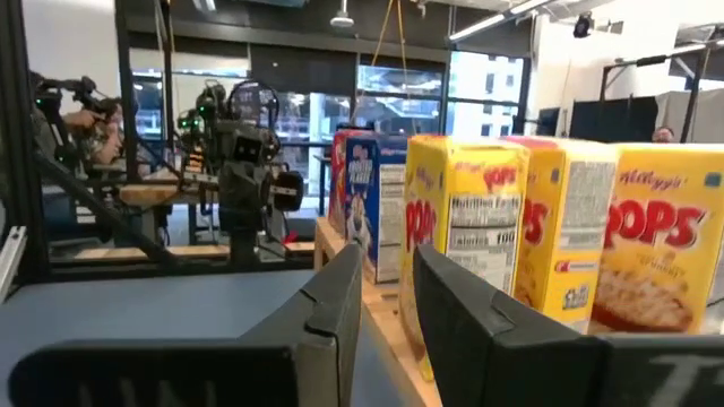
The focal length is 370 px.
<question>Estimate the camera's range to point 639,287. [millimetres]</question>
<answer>Approximately 236 mm</answer>
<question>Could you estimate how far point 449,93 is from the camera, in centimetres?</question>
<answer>Approximately 391.8 cm</answer>
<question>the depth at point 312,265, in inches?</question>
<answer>Approximately 29.6 in</answer>
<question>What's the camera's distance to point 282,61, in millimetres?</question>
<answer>Approximately 3564 mm</answer>
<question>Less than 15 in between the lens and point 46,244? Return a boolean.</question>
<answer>False</answer>
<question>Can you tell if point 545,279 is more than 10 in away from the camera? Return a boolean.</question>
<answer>False</answer>
